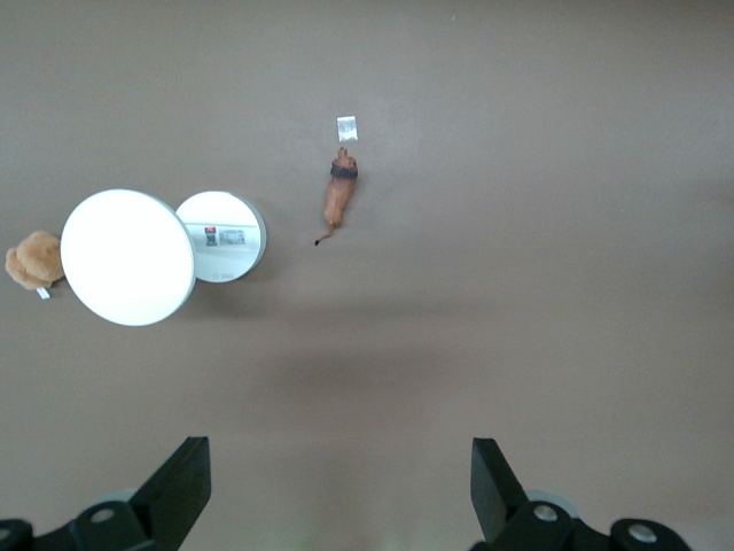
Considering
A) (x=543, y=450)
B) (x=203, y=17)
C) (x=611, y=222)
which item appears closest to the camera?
(x=203, y=17)

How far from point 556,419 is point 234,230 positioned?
0.542 meters

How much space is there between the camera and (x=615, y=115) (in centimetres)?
59.2

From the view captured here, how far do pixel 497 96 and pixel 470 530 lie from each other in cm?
64.8

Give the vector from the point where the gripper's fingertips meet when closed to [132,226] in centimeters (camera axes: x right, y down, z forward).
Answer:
(-18.9, -10.7, 20.5)

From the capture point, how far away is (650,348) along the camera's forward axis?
25.66 inches

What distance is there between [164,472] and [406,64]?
1.871 ft

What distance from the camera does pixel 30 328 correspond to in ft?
2.047

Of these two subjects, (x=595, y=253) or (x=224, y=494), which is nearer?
(x=595, y=253)

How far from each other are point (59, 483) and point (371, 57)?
0.765m

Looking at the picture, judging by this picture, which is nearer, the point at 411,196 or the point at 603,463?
the point at 411,196

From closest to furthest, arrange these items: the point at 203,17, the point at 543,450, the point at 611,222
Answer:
the point at 203,17, the point at 611,222, the point at 543,450

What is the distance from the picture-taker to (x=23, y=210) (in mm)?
595

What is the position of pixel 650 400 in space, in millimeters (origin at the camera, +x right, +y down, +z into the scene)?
(424, 181, 666)

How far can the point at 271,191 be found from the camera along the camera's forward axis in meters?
0.599

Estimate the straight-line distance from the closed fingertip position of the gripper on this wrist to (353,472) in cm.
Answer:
56.0

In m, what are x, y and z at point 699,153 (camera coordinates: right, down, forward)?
(0.449, -0.174, 0.603)

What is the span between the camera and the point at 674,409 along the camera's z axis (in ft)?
2.199

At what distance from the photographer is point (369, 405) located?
2.153 feet

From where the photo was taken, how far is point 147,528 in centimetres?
11.0

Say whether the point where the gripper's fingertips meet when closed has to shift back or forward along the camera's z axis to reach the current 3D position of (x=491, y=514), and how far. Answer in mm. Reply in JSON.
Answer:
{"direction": "back", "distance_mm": 40}

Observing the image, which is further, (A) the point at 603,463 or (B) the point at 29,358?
(A) the point at 603,463

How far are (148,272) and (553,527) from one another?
0.365m

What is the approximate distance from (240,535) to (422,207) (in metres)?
0.575

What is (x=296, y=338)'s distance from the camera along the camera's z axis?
2.086ft

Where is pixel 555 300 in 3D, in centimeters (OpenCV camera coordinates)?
(26.5, 2.8, 63.5)

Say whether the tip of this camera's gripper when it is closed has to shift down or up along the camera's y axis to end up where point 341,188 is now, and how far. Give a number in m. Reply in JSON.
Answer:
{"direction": "up", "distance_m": 0.174}
